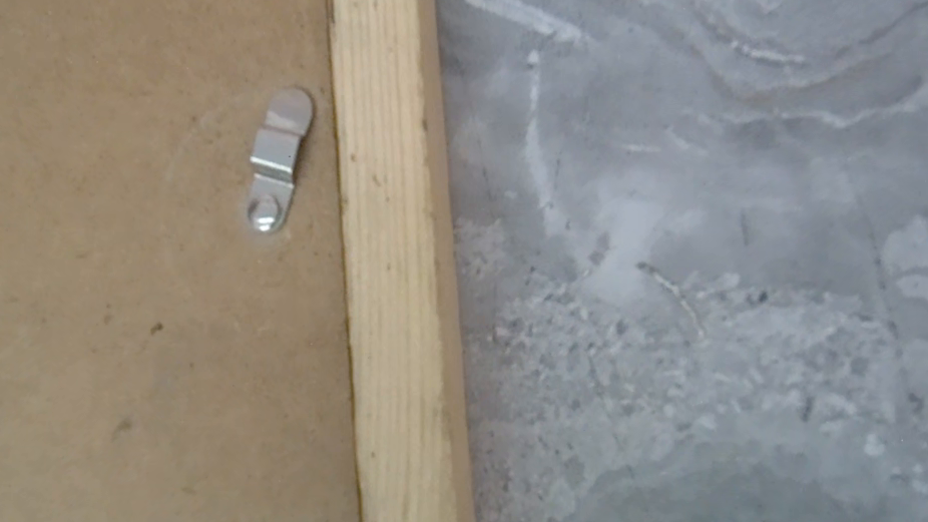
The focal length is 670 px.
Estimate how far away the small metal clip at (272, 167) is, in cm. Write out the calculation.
Actual size ≈ 2.5 cm
Opposite edges: (257, 230), (293, 88)
Size in the image = √((293 - 257)² + (230 - 88)²) = 146 px
Depth = focal length · actual size / size in the image = 670 · 2.5 / 146 = 11.5 cm
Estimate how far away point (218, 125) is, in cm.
12.6
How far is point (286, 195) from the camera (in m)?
0.122
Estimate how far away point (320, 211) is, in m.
0.121
